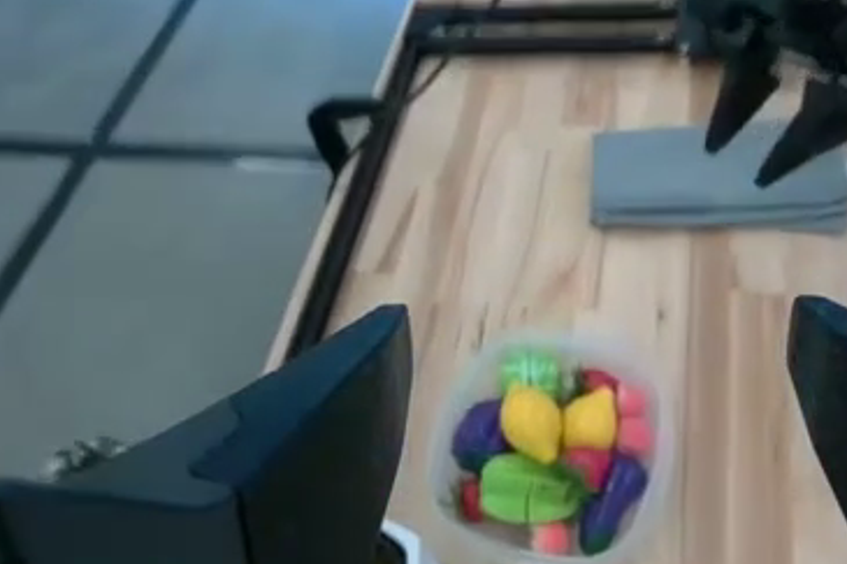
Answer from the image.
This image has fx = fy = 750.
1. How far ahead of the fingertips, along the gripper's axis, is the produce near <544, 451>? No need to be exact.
34 cm
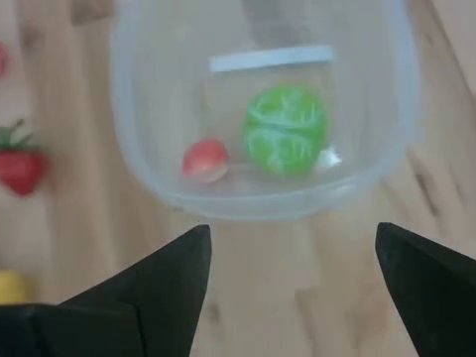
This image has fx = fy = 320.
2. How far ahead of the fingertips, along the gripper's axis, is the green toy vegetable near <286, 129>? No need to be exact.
7 cm
